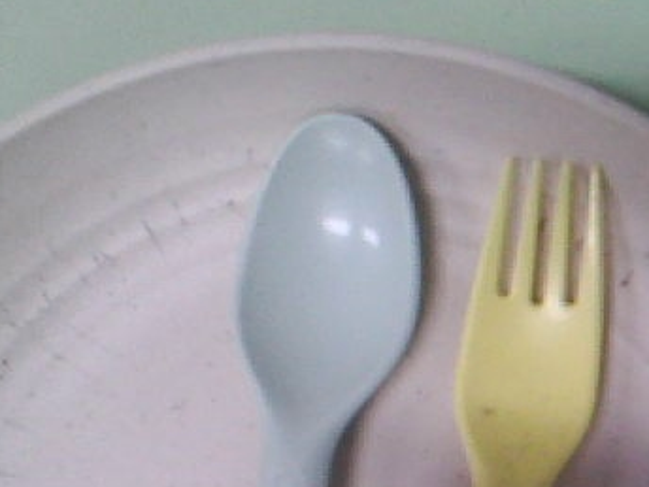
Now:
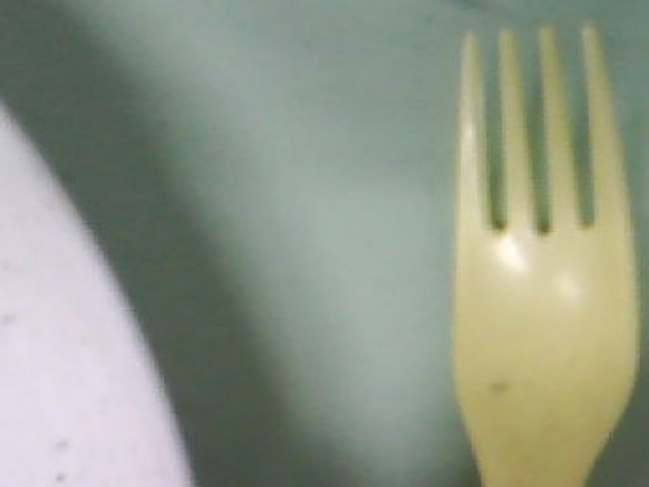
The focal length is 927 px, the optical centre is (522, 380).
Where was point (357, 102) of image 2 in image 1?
out of view
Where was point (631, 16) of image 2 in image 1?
out of view
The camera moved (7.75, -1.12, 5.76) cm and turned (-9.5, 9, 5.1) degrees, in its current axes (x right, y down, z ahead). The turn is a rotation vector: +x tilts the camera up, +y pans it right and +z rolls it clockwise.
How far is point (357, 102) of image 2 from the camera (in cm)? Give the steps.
Same point in image 1: out of view, so can't triangulate
Depth ≈ 12.4 cm
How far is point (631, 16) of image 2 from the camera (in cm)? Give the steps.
Same point in image 1: out of view, so can't triangulate
Depth ≈ 12.8 cm
